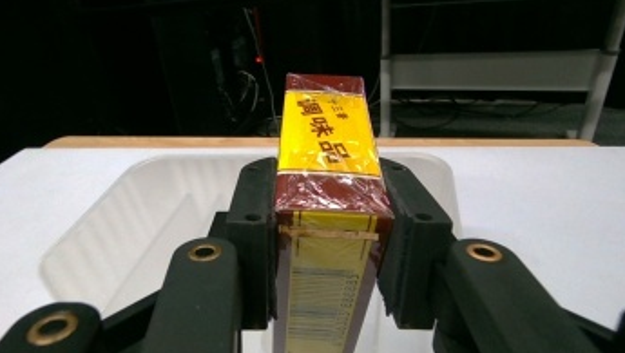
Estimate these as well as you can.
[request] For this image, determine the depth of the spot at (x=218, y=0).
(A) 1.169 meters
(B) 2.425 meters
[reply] A
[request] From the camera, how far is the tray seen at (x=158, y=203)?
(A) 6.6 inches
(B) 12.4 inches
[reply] B
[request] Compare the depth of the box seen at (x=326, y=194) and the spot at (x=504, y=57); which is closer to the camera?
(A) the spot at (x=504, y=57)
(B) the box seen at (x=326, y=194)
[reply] B
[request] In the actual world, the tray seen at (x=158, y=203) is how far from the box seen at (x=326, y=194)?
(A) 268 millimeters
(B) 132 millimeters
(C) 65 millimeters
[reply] A
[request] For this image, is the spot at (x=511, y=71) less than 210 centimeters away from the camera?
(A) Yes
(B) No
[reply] A
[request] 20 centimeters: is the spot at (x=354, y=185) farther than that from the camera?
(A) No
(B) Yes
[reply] A
